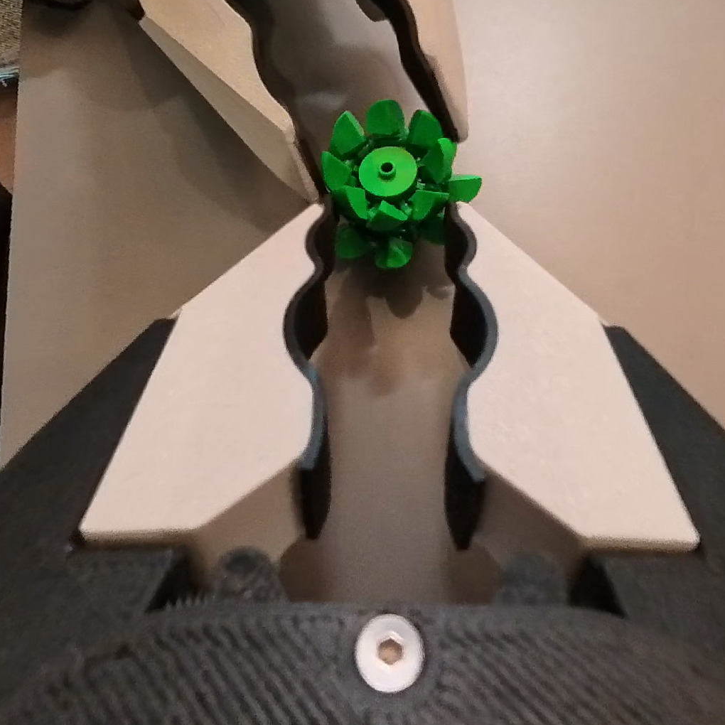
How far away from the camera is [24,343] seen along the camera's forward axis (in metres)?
0.190

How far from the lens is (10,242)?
213 millimetres

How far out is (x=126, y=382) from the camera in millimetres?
85

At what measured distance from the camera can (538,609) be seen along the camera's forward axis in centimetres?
5.7

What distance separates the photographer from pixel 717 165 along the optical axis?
164 millimetres

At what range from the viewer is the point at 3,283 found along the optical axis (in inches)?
8.25

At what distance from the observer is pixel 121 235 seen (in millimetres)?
194
